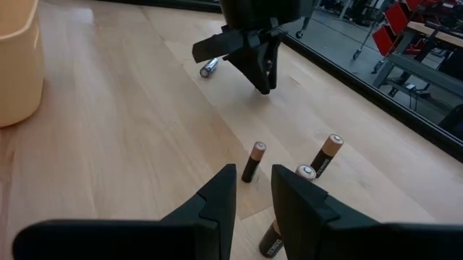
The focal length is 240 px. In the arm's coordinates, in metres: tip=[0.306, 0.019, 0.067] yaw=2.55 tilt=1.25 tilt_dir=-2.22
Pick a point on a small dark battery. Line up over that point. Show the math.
Small dark battery: pixel (259, 148)
Where the gripper would land: (229, 249)
Offset right in the image ~ 0.015 m
Offset up in the image ~ 0.060 m
Image right, in the arm's axes = (cos(yaw), sin(yaw)) = (cos(2.55), sin(2.55)) = (-0.830, 0.558)
Image up, in the arm's axes = (-sin(yaw), cos(yaw)) = (-0.558, -0.830)
Move = offset right * image right + offset up * image up = 0.015 * (-0.830, 0.558) + 0.060 * (-0.558, -0.830) = (-0.046, -0.041) m
Goal = tip + move = (0.306, 0.019) + (-0.046, -0.041) = (0.260, -0.022) m
Length of the move = sqrt((-0.046)**2 + (-0.041)**2) = 0.062 m
Already lined up (within 0.02 m)? 0.062 >= 0.02, so no
